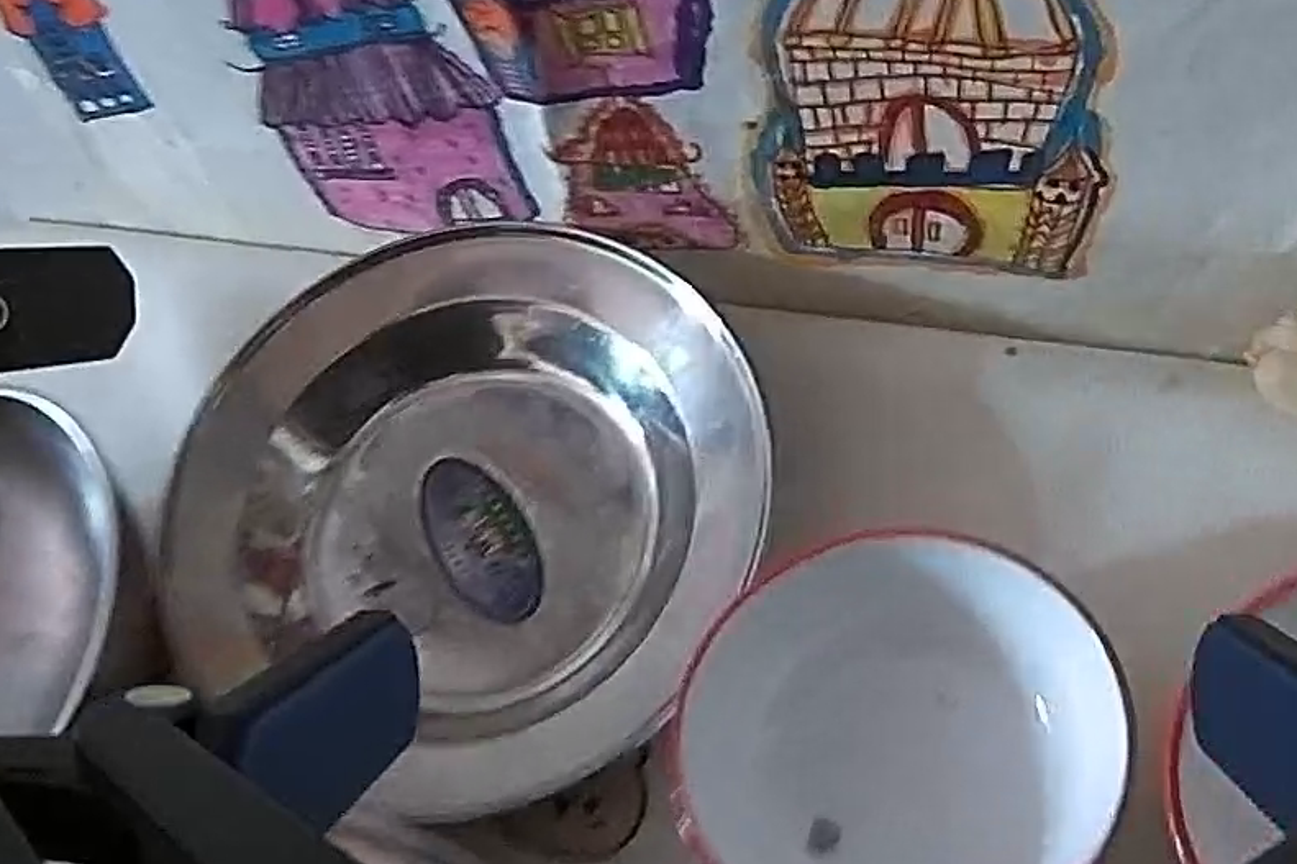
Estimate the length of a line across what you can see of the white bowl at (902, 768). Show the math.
True size ~ 8.9 cm
Edge pixels: (664, 743), (1135, 743)
Size in the image = 1135 - 664 = 471 px
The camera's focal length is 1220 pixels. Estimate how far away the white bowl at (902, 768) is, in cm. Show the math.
Depth = focal length * true size / size in the image = 1220 * 8.9 / 471 = 23.1 cm
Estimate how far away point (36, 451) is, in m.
0.258
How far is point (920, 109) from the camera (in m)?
0.258
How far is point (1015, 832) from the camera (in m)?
0.227
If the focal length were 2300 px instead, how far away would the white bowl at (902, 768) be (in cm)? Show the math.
Depth = focal length * true size / size in the image = 2300 * 8.9 / 471 = 43.5 cm
